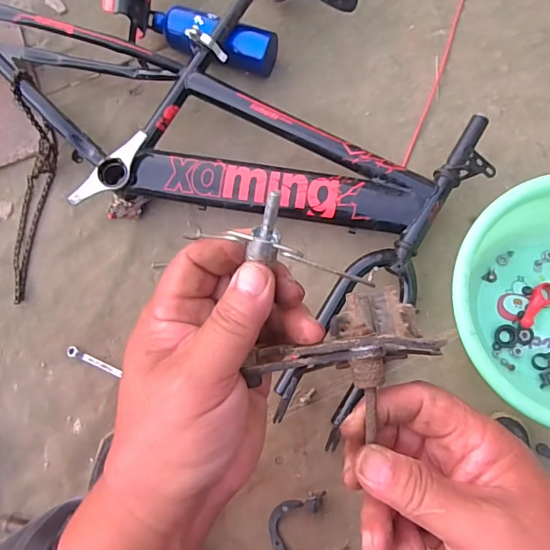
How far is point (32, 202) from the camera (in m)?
0.719
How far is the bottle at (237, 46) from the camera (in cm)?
77.8
